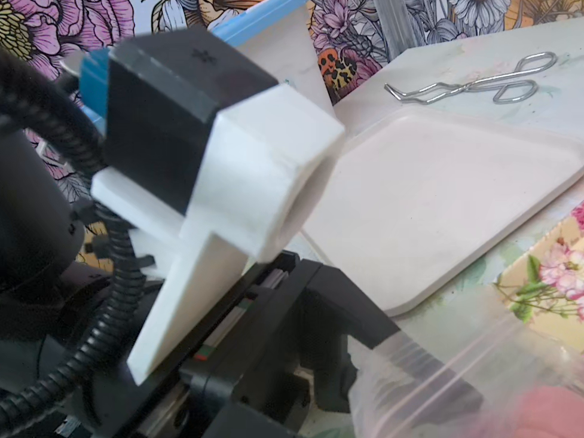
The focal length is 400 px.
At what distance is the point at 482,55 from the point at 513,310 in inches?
19.12

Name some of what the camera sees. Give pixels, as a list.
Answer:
- bag (427, 389)

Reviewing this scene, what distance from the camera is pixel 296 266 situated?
172 mm

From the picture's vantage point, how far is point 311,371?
0.18m

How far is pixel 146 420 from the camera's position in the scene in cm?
12.1

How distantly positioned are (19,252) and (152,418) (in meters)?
0.07

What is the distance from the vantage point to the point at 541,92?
0.41 meters

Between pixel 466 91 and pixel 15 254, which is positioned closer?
pixel 15 254

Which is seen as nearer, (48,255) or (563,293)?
(48,255)

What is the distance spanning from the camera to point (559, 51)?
1.534 feet

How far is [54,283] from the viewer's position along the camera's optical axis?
161 millimetres

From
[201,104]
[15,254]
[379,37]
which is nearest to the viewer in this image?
[201,104]

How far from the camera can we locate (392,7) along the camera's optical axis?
0.82 meters

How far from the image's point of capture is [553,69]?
441mm

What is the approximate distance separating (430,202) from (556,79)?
224 mm

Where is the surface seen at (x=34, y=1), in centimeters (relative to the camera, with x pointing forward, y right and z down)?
(61.7, -31.2, -25.1)

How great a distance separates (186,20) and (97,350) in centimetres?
64.4

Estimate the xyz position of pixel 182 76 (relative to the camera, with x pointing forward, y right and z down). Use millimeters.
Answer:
(88, -20, -25)
